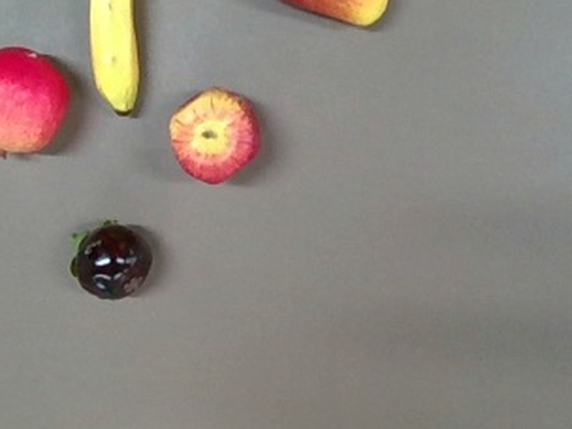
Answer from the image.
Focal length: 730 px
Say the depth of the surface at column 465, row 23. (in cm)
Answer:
58.4 centimeters
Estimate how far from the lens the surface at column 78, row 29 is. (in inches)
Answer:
23.3 inches
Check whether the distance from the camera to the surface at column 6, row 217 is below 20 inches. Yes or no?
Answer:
no
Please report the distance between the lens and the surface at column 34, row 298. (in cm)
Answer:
62.2 centimeters
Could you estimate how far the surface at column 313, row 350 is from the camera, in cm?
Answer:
62.4 centimeters
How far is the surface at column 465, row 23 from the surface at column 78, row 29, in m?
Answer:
0.309 meters
